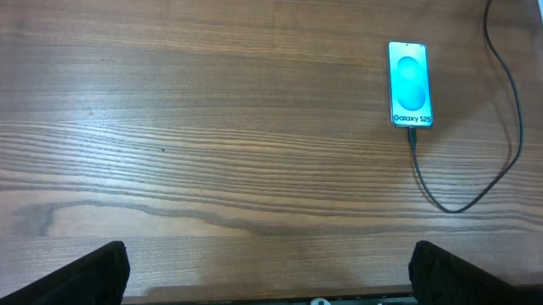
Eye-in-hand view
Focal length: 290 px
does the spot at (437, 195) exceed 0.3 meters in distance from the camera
yes
